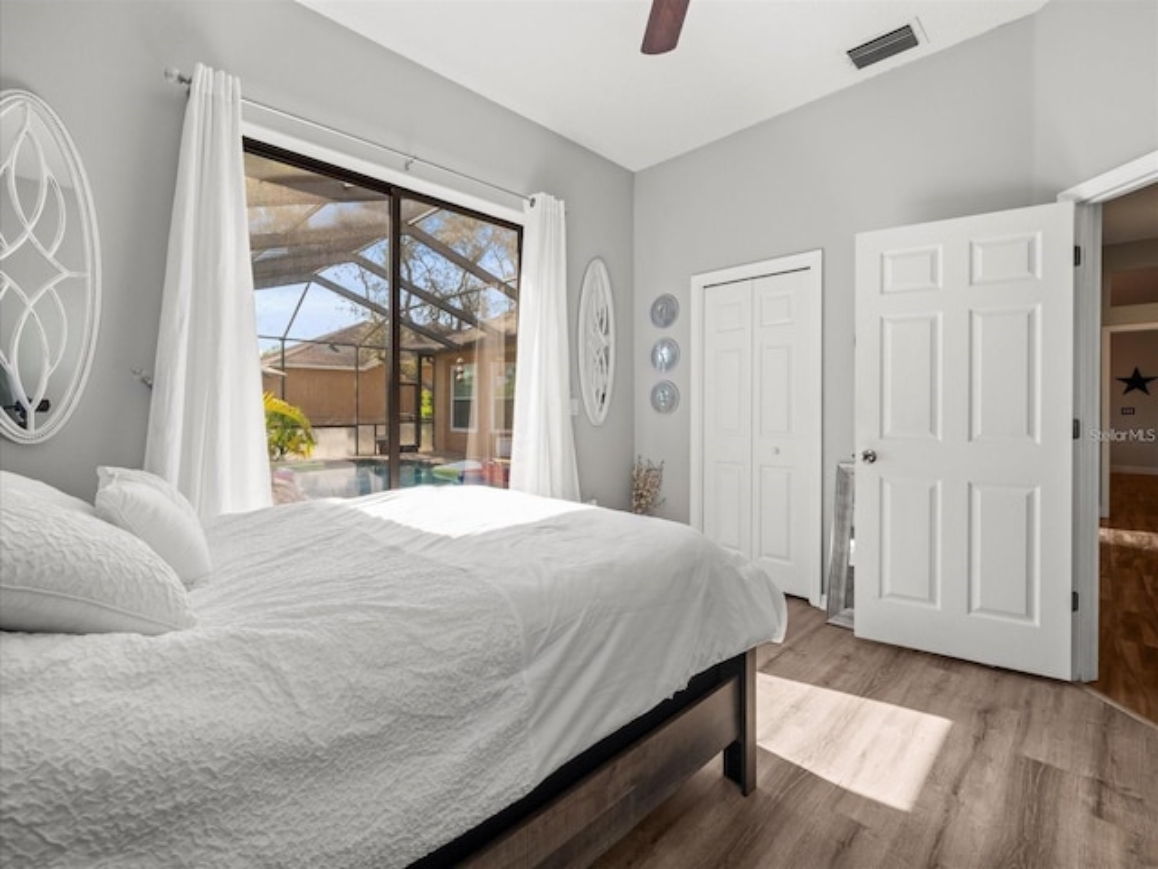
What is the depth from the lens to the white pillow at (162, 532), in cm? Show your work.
Edges: (97, 471), (211, 566)
True span across the view ≈ 32.6 cm
Span in the image = √((211 - 97)² + (566 - 471)²) = 148 px
Focal length ≈ 590 px
Depth = focal length · true span / span in the image = 590 · 32.6 / 148 = 130.0 cm
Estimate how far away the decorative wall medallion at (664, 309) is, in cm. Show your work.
Edges: (664, 293), (664, 328)
True span across the view ≈ 25.3 cm
Span in the image = 328 - 293 = 35 px
Depth = focal length · true span / span in the image = 590 · 25.3 / 35 = 426.5 cm
